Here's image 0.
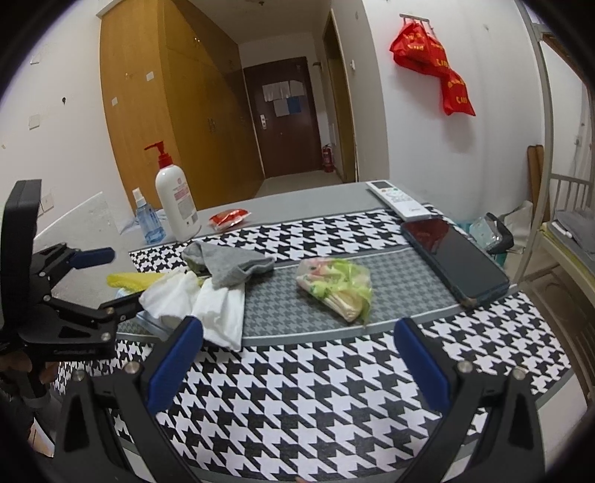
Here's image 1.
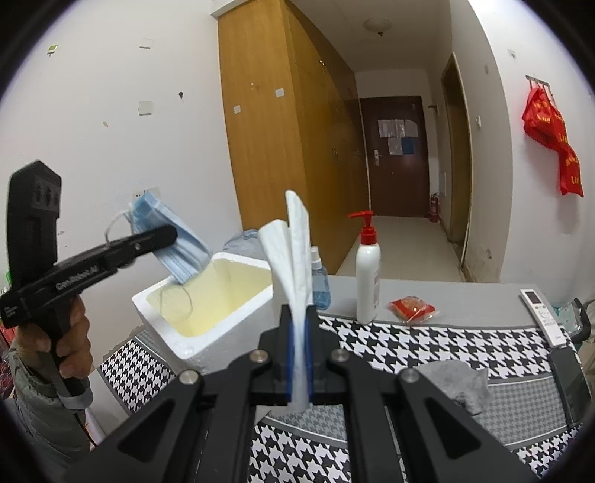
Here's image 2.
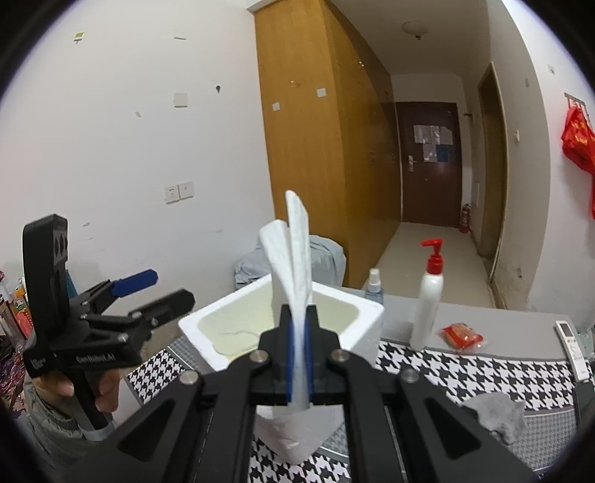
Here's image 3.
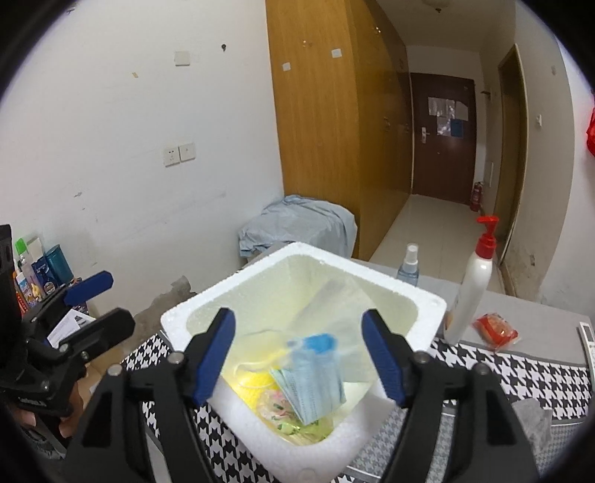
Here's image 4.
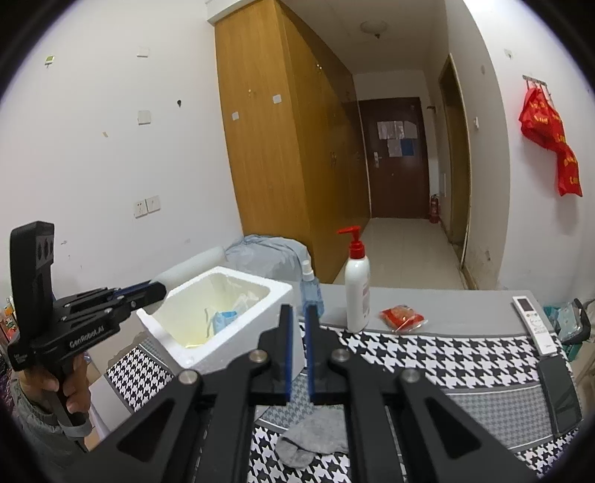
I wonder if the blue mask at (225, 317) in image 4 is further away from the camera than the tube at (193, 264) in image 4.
yes
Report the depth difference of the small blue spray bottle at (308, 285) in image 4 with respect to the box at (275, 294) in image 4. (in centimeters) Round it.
About 17 cm further away.
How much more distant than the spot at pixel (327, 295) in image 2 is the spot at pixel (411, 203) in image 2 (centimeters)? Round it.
About 312 cm.
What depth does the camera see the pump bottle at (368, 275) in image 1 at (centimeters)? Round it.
It's 35 cm away.
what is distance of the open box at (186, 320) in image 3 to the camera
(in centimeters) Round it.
About 17 cm from the camera.
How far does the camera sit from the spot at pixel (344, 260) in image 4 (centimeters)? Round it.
Close to 237 cm.
